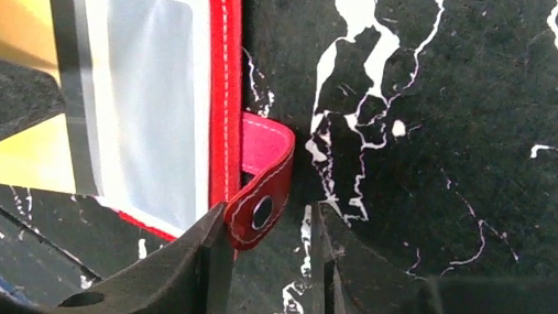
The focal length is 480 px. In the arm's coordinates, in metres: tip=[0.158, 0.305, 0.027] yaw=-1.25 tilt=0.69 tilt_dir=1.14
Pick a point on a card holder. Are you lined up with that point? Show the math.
Card holder: pixel (247, 145)
Going straight down, the gripper lands at: (269, 212)
Gap right in the image: about -0.015 m
Gap up in the image: about 0.015 m
Image right, in the arm's axes = (cos(yaw), sin(yaw)) = (cos(-1.25), sin(-1.25)) = (0.315, -0.949)
Image up, in the arm's axes = (-sin(yaw), cos(yaw)) = (0.949, 0.315)
Move = gap right * image right + gap up * image up = -0.015 * (0.315, -0.949) + 0.015 * (0.949, 0.315) = (0.010, 0.019) m
Goal = tip + move = (0.158, 0.305) + (0.010, 0.019) = (0.168, 0.324) m
Length of the move = sqrt(0.010^2 + 0.019^2) = 0.021 m
Lined up (within 0.02 m)? 0.021 >= 0.02, so no
